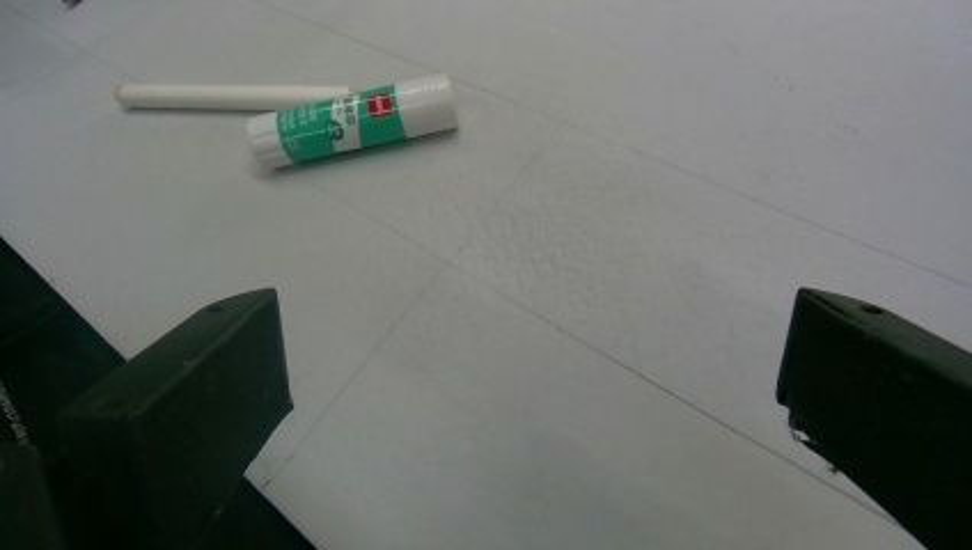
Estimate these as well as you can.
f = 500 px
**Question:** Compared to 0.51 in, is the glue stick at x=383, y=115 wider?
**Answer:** Yes.

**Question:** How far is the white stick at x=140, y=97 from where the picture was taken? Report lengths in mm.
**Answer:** 275 mm.

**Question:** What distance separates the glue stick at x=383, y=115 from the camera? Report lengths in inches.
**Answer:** 8.9 in.

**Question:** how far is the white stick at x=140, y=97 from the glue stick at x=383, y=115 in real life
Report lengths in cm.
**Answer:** 15.6 cm.

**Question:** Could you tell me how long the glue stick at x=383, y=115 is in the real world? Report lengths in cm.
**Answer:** 9.4 cm.

